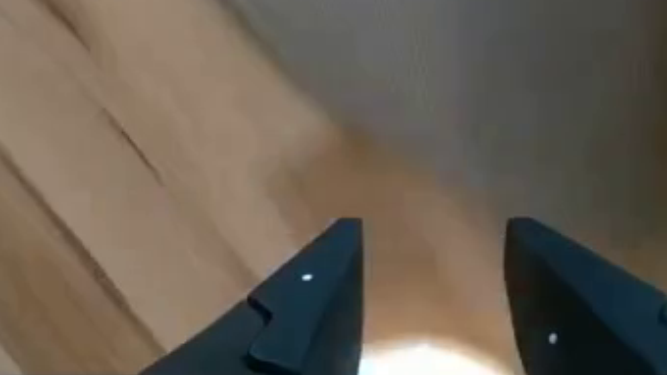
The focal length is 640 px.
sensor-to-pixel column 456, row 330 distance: 17.9 centimeters
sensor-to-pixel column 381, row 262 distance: 17.5 centimeters
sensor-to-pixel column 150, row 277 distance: 18.7 centimeters
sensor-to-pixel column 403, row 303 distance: 17.9 centimeters
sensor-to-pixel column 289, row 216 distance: 17.5 centimeters
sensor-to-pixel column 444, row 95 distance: 15.7 centimeters
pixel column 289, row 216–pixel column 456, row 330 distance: 5.6 centimeters
